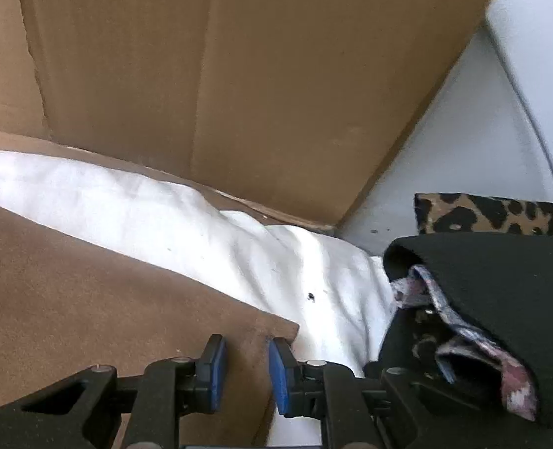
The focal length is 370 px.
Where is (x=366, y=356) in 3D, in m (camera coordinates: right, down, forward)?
(0.047, 0.068, 0.179)

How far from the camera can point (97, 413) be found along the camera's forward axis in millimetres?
67

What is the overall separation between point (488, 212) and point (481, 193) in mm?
35

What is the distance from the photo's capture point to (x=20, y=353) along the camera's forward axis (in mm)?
119

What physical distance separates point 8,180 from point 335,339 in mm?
220

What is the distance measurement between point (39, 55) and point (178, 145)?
0.375 ft

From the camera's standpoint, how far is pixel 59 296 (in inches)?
5.47

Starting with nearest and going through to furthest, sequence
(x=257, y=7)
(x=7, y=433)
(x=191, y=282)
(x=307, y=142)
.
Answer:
(x=7, y=433) < (x=257, y=7) < (x=191, y=282) < (x=307, y=142)

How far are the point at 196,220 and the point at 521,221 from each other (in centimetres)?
20.4

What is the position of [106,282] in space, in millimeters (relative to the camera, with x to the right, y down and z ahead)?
(-77, 25, 153)

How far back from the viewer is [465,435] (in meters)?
0.056

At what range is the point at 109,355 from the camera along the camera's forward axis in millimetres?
132

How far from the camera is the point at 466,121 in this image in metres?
0.204

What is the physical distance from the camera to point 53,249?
0.519 feet

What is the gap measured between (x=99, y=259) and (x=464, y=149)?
8.93 inches

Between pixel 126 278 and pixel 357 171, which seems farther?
pixel 357 171

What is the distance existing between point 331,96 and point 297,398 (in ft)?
0.456

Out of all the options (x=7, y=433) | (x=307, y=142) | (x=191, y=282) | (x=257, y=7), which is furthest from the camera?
(x=307, y=142)

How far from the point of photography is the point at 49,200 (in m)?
0.187

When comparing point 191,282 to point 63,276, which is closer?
point 63,276

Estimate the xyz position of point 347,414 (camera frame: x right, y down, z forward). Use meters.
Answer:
(0.016, 0.040, 0.069)

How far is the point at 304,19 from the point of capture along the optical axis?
0.479 ft

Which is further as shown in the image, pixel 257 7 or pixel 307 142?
pixel 307 142
